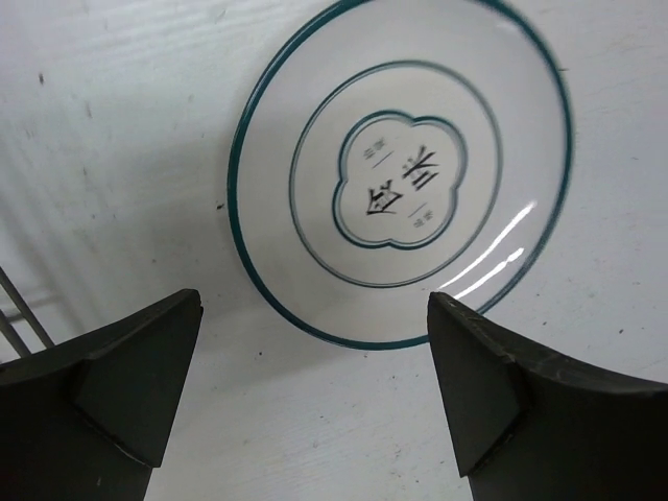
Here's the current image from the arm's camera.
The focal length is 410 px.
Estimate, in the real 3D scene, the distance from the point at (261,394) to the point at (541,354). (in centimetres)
20 centimetres
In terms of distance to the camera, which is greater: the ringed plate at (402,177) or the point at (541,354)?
the ringed plate at (402,177)
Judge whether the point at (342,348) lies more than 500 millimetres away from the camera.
no
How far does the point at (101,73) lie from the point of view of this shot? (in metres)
0.17 metres
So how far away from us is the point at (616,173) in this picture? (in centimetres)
26 centimetres
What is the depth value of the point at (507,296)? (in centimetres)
28 centimetres
